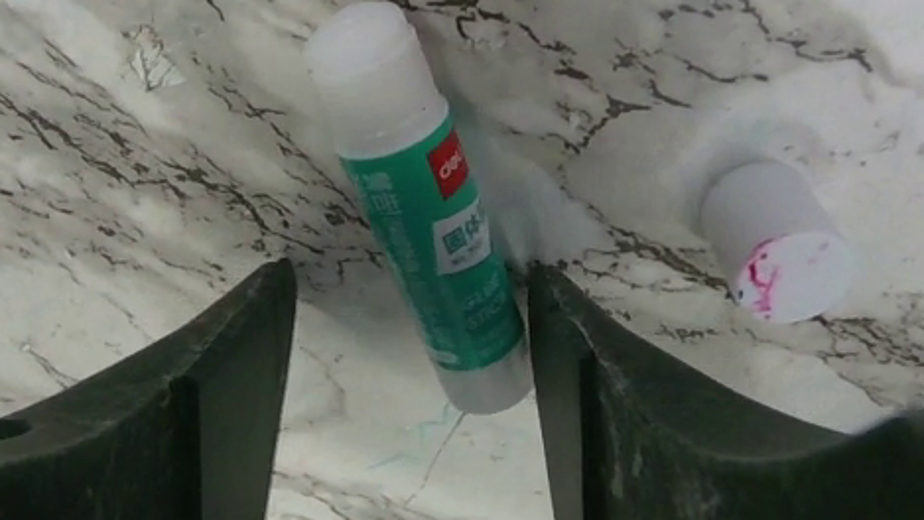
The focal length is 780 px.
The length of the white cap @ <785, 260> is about 0.028 metres.
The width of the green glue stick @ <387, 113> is 0.018 metres.
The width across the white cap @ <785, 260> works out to 0.019 metres.
